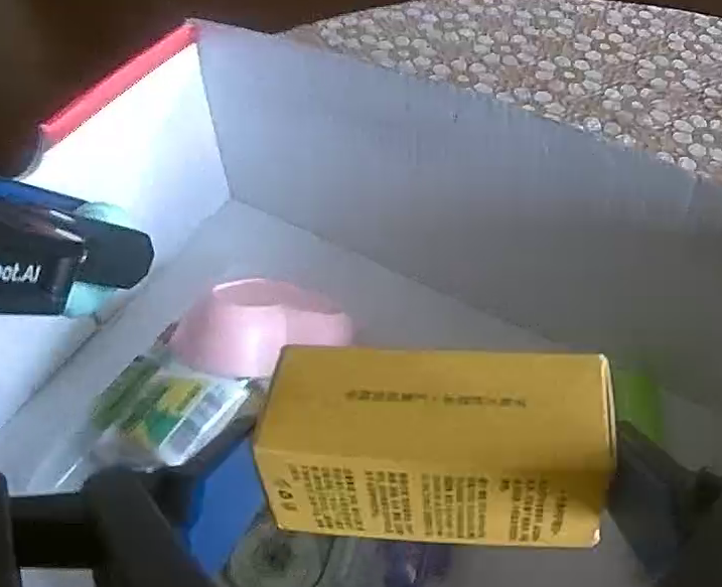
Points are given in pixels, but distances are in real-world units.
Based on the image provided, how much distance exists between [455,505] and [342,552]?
128 millimetres

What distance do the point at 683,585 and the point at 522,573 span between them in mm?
193

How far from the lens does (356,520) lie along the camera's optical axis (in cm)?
13.3

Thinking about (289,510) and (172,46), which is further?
(172,46)

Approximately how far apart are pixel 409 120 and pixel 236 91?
0.091 m

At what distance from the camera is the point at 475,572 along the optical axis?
24.6cm

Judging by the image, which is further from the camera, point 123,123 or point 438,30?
point 438,30

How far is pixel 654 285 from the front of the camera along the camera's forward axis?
248mm

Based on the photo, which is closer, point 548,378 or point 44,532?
point 44,532

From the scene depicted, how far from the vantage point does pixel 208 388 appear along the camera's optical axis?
260 mm

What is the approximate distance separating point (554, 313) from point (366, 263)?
9.4 cm

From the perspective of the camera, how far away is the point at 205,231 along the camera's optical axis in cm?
37.0

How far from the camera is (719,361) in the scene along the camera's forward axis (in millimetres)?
250

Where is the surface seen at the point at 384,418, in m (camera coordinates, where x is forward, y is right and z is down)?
(0.130, 0.004, 0.022)

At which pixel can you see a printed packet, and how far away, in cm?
(167, 402), 25.6 cm

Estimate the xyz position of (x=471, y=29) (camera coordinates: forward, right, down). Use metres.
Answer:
(0.477, 0.072, -0.176)

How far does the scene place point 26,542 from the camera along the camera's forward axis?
0.281ft

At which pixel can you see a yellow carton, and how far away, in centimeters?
(440, 447), 12.3 centimeters

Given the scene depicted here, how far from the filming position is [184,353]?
26.8 centimetres
